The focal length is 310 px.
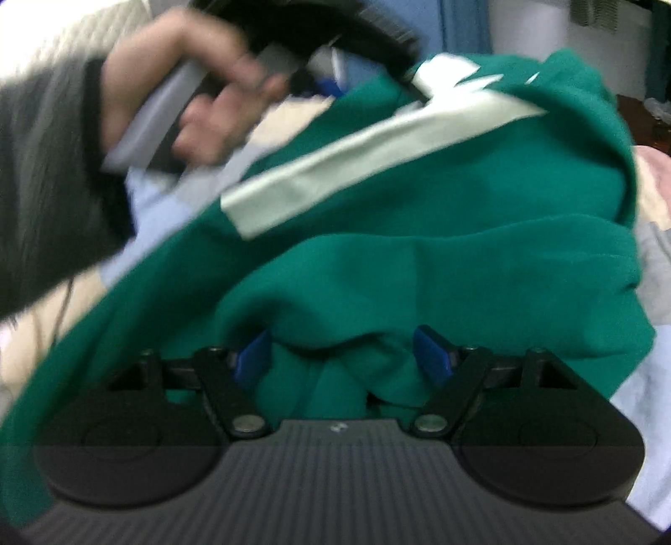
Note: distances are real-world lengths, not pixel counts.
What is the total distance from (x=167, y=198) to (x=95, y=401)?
1.551ft

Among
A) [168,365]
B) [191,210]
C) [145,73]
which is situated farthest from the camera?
[191,210]

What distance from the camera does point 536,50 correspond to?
131.0cm

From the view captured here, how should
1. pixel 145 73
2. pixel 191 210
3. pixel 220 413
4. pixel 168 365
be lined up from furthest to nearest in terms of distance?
1. pixel 191 210
2. pixel 145 73
3. pixel 168 365
4. pixel 220 413

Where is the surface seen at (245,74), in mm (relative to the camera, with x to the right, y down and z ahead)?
(-52, -102, 142)

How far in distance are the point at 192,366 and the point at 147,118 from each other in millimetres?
128

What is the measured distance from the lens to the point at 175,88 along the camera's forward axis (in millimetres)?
129

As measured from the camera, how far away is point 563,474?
0.112ft

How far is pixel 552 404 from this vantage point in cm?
5.3

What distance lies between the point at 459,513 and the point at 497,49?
2.211 meters

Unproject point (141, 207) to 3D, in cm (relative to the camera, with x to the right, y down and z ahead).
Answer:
(-33.3, -9.2, 43.7)

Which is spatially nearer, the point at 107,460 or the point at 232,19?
the point at 107,460

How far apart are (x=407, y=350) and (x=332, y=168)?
0.277 feet

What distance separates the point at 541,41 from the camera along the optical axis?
1247 mm

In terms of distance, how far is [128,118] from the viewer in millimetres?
124

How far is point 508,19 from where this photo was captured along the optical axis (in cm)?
126.3

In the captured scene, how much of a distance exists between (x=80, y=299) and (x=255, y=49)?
0.405 m

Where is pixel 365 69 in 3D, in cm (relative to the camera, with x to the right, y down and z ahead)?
(9.6, -75.8, 105.6)

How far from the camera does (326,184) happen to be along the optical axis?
13.7 centimetres

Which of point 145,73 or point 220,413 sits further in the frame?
point 145,73

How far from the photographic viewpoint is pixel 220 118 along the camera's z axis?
0.492 feet

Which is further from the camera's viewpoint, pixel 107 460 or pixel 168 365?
pixel 168 365

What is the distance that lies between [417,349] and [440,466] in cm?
7.3
